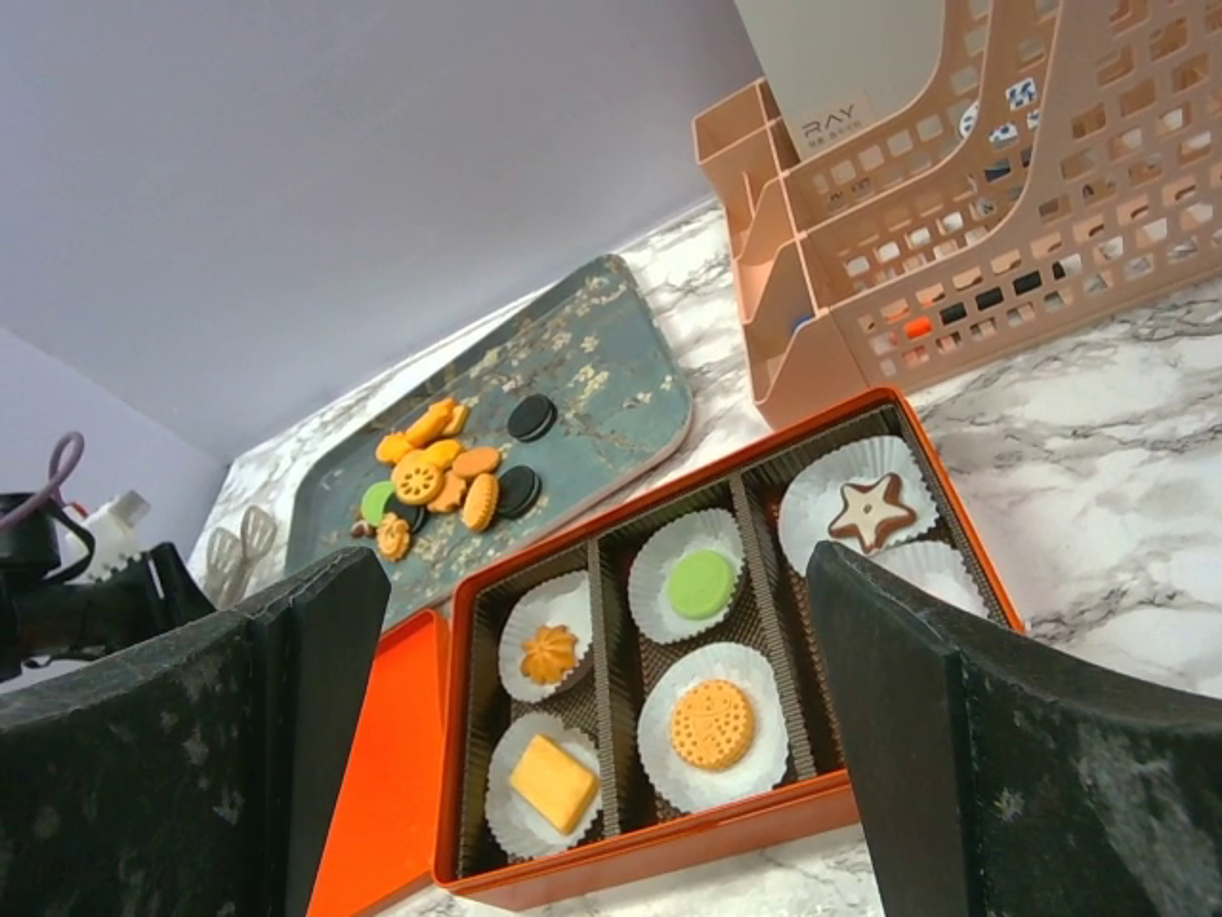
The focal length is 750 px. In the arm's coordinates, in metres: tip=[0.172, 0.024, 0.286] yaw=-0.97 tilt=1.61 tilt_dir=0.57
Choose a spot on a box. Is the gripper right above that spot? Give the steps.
Box: at (642, 835)
Going straight down, the gripper lands at: (950, 875)
Error right in the image: about -0.121 m
Error up in the image: about 0.022 m
Image right, in the arm's axes = (cos(yaw), sin(yaw)) = (cos(-0.97), sin(-0.97)) = (0.565, -0.825)
Image up, in the arm's axes = (-sin(yaw), cos(yaw)) = (0.825, 0.565)
Move = error right * image right + error up * image up = -0.121 * (0.565, -0.825) + 0.022 * (0.825, 0.565) = (-0.050, 0.112) m
Target = tip + move = (0.172, 0.024) + (-0.050, 0.112) = (0.122, 0.136) m
Length of the move = sqrt((-0.050)^2 + 0.112^2) = 0.123 m
Lined up (within 0.02 m)? 0.123 >= 0.02, so no
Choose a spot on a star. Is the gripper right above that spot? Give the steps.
Star: at (871, 514)
Going straight down, the gripper lands at: (950, 875)
Error right in the image: about 0.015 m (as if seen from straight overhead; perspective puts the point's pixel left of the landing spot)
Error up in the image: about 0.180 m
Image right, in the arm's axes = (cos(yaw), sin(yaw)) = (cos(-0.97), sin(-0.97)) = (0.565, -0.825)
Image up, in the arm's axes = (-sin(yaw), cos(yaw)) = (0.825, 0.565)
Move = error right * image right + error up * image up = 0.015 * (0.565, -0.825) + 0.180 * (0.825, 0.565) = (0.157, 0.089) m
Target = tip + move = (0.172, 0.024) + (0.157, 0.089) = (0.329, 0.113) m
Length of the move = sqrt(0.157^2 + 0.089^2) = 0.180 m
Lined up (within 0.02 m)? 0.180 >= 0.02, so no
